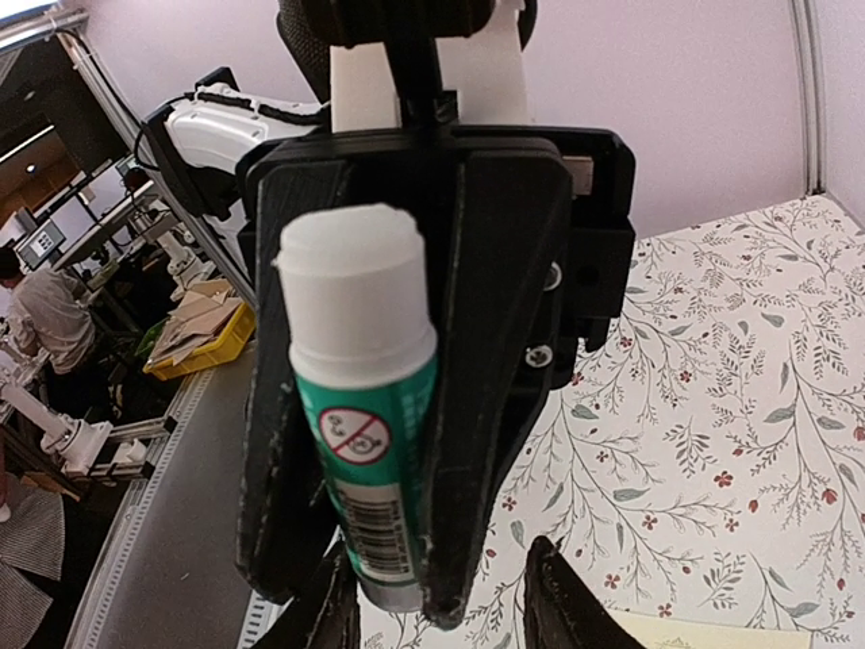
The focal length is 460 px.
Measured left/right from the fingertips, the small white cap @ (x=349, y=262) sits 11 millimetres to the left.
